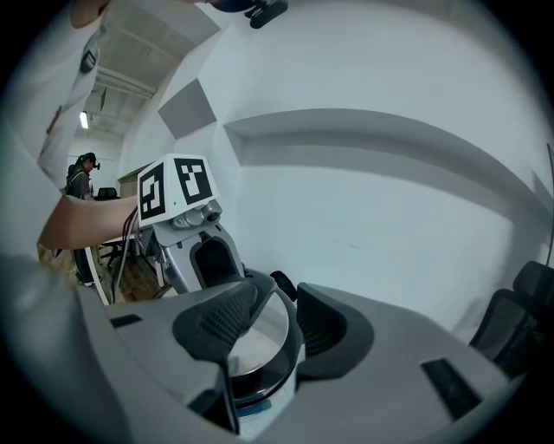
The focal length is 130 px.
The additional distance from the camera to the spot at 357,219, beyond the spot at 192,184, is 31.7 centimeters.
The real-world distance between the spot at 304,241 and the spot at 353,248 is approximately 19.9 centimeters.
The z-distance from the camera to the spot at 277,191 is 56.8 centimeters.
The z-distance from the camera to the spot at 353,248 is 45.7 centimeters.
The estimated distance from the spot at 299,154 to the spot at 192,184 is 49.0 centimeters.
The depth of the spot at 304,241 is 53.4 centimeters.
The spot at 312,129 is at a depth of 45.3 centimeters.
